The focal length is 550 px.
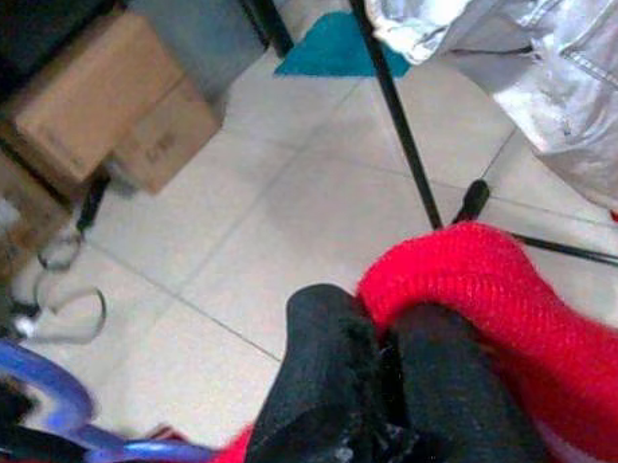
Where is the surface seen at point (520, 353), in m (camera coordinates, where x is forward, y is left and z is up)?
(0.077, -0.031, -0.018)

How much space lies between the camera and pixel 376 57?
772mm

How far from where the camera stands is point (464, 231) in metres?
0.087

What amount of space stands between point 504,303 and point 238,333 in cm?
118.5

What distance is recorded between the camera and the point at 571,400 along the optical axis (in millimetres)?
80

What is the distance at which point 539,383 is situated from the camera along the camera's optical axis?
0.080 meters

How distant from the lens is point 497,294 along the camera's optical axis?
76 millimetres

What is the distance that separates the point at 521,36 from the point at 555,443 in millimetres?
496

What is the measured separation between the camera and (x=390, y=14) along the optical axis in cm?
62.8

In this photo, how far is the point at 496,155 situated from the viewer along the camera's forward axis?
121.1 cm

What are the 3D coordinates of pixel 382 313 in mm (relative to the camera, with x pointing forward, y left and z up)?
(81, -11, -12)

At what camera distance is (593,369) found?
0.077 metres

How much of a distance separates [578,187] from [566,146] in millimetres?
131

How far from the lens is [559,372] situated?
0.077 m

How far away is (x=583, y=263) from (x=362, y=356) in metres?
1.048

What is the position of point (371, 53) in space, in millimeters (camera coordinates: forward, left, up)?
(774, -89, 254)

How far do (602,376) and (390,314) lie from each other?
32 mm

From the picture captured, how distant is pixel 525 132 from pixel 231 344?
82.7 centimetres
